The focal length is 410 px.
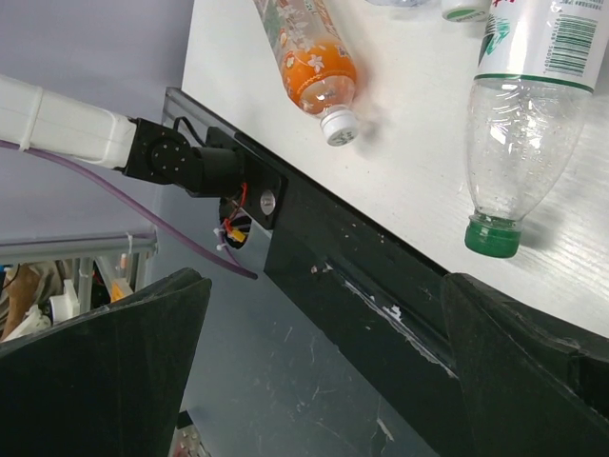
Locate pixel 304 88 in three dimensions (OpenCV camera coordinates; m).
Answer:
(0.000, -0.118, 0.346)

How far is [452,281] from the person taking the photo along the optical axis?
0.13 m

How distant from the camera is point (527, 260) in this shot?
0.26 m

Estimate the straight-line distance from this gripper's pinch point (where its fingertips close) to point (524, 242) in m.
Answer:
0.18

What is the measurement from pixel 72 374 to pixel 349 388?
36.8 cm

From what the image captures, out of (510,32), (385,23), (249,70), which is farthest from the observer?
(249,70)

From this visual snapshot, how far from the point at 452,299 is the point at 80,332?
0.11m

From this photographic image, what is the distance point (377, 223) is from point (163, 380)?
284mm

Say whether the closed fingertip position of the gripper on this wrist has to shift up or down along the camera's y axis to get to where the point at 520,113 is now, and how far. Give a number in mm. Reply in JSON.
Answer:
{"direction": "up", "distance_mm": 79}

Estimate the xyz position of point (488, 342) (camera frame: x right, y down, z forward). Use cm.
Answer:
(4.8, 2.9, 10.3)

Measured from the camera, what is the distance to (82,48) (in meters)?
0.63

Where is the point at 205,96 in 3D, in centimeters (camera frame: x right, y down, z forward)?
(-14.9, -19.9, 63.0)

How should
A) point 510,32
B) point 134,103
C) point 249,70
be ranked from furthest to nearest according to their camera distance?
point 134,103 > point 249,70 > point 510,32

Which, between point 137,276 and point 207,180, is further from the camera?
point 137,276

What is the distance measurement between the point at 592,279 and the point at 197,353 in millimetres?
614

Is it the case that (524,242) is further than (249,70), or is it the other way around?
(249,70)

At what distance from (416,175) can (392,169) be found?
0.03 metres

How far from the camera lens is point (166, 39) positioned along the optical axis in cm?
68.5

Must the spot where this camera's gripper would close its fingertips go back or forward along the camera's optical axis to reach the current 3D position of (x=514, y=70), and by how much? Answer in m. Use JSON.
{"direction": "forward", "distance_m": 0.055}

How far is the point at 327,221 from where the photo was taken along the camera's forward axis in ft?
1.38

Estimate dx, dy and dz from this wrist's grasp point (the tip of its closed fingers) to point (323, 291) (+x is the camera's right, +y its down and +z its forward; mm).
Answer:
(13, 49, 281)

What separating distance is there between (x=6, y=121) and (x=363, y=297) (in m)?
0.35

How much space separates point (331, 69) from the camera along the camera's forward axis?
0.34 metres

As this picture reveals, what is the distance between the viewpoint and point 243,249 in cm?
55.8

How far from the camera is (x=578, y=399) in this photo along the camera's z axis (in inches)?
2.56

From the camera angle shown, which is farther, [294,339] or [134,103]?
[134,103]

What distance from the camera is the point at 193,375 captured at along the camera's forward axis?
28.50 inches
